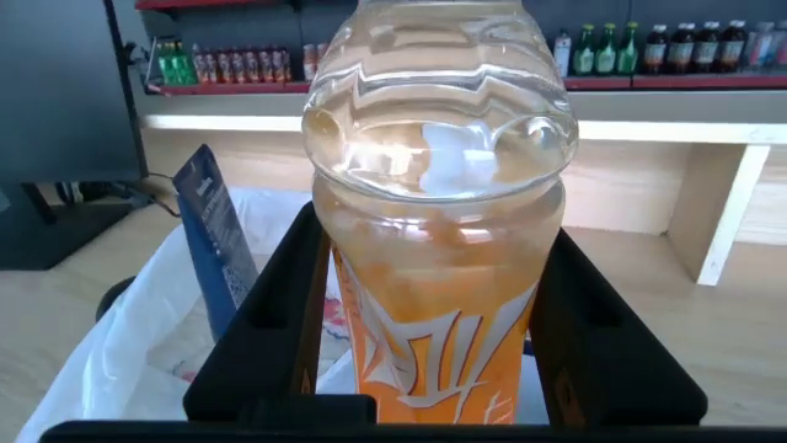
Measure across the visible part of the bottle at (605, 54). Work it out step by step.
Physical span ≈ 18.3 cm
Opposite edges: (605, 25), (605, 74)
Span in the image = 74 - 25 = 49 px
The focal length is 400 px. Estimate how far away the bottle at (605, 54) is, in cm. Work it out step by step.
Depth = focal length · physical span / span in the image = 400 · 18.3 / 49 = 149.4 cm
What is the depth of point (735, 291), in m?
0.39
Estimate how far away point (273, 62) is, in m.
1.82
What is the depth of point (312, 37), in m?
1.87
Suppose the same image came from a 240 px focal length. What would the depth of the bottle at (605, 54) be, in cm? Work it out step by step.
Depth = focal length · physical span / span in the image = 240 · 18.3 / 49 = 89.6 cm
